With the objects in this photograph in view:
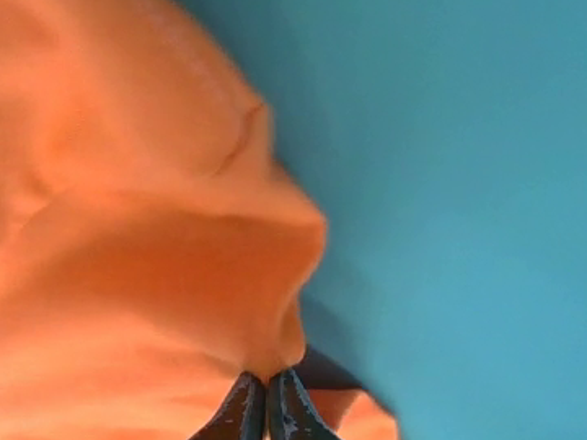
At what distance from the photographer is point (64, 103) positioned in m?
0.133

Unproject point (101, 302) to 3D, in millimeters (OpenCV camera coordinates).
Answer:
(-44, 19, 144)

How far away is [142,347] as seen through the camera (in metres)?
0.146

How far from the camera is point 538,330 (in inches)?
6.92

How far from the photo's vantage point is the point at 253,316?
0.466 feet

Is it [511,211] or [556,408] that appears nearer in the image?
[511,211]

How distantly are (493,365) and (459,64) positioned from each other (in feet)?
0.304

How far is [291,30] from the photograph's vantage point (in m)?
0.135

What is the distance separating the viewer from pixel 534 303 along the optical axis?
0.561 feet

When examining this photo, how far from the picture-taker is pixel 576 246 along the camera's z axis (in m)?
0.160

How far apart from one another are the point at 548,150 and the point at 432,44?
0.037 metres

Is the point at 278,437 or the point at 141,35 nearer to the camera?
the point at 278,437

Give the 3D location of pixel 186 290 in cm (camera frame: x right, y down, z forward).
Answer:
(-2.4, 1.6, 14.3)

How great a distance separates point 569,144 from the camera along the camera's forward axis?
0.474 ft

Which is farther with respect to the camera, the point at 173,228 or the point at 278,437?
the point at 173,228

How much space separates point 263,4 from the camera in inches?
5.21

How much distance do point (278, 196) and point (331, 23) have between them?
3.7 cm

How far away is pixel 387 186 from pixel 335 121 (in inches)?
0.82

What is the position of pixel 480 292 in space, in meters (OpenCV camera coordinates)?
(0.050, 0.019, 0.170)

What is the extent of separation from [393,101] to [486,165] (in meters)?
0.027

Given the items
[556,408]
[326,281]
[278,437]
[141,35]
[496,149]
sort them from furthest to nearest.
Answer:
[556,408]
[326,281]
[496,149]
[141,35]
[278,437]

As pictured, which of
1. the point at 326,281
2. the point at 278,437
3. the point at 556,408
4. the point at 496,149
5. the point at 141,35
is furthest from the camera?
the point at 556,408

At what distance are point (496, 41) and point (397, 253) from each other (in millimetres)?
56
